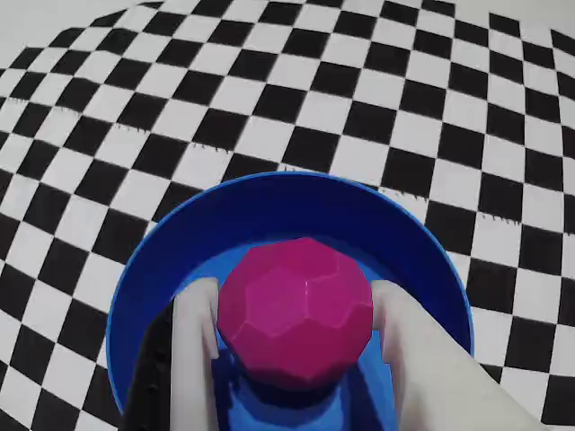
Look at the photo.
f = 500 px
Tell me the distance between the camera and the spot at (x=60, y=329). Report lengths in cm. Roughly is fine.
Somewhere near 16 cm.
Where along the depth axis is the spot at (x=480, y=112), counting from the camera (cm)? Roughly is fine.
Somewhere near 21 cm.
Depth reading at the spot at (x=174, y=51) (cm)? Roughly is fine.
The camera is 22 cm from the spot at (x=174, y=51).
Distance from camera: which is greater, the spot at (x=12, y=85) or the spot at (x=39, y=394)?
The spot at (x=12, y=85), it's more distant.
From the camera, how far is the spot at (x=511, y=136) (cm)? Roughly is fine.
Roughly 20 cm from the viewpoint.
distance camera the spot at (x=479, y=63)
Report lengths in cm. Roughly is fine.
Close to 23 cm.
